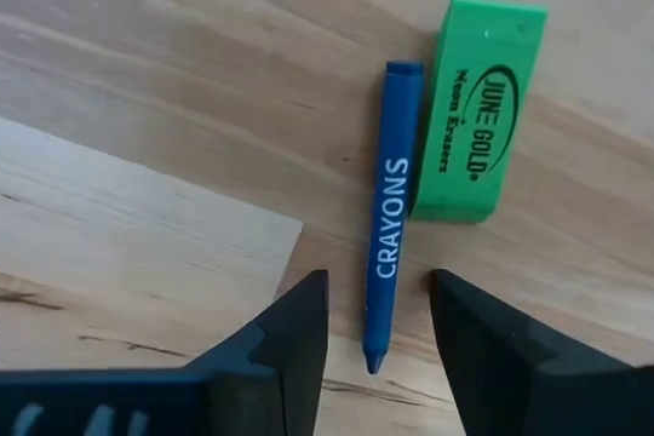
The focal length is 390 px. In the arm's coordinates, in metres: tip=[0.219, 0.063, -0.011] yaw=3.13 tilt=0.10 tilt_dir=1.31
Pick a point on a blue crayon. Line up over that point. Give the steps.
Blue crayon: pixel (388, 211)
Where the gripper would land: (386, 286)
Gap right in the picture ≈ -0.001 m
Gap up in the picture ≈ 0.025 m
Picture right, in the arm's axes = (cos(yaw), sin(yaw)) = (cos(3.13), sin(3.13)) = (-1.000, 0.012)
Picture up, in the arm's axes = (-sin(yaw), cos(yaw)) = (-0.012, -1.000)
Move = gap right × picture right + gap up × picture up = -0.001 × (-1.000, 0.012) + 0.025 × (-0.012, -1.000) = (0.001, -0.025) m
New position = tip + move = (0.219, 0.063) + (0.001, -0.025) = (0.220, 0.038) m
Distance to move = √(0.001² + (-0.025)²) = 0.025 m
Lined up before the move (within 0.02 m)? 0.025 ≥ 0.02, so no
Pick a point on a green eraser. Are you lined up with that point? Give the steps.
Green eraser: pixel (476, 110)
Where the gripper would land: (386, 286)
Gap right in the picture ≈ 0.016 m
Gap up in the picture ≈ 0.049 m
Picture right, in the arm's axes = (cos(yaw), sin(yaw)) = (cos(3.13), sin(3.13)) = (-1.000, 0.012)
Picture up, in the arm's axes = (-sin(yaw), cos(yaw)) = (-0.012, -1.000)
Move = gap right × picture right + gap up × picture up = 0.016 × (-1.000, 0.012) + 0.049 × (-0.012, -1.000) = (-0.017, -0.049) m
New position = tip + move = (0.219, 0.063) + (-0.017, -0.049) = (0.202, 0.014) m
Distance to move = √((-0.017)² + (-0.049)²) = 0.052 m
Lined up (within 0.02 m)? 0.052 ≥ 0.02, so no
